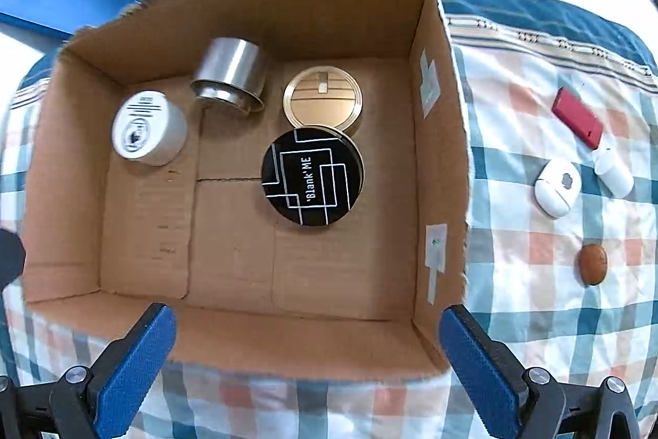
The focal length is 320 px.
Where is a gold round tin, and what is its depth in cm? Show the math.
Pixel: (323, 102)
Edge pixels: (283, 94), (363, 102)
Apparent size = sqrt((363 - 283)^2 + (102 - 94)^2) = 80 px
Real size ≈ 6.5 cm
Distance = focal length * real size / apparent size = 320 * 6.5 / 80 = 26.0 cm
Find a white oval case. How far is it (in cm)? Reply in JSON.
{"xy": [556, 189], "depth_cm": 22.1}
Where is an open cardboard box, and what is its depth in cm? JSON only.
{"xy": [443, 194], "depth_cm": 18.8}
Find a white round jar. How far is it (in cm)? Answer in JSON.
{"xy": [147, 127], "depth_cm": 25.7}
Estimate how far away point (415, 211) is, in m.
0.255
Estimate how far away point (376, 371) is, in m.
0.152
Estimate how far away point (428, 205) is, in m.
0.221
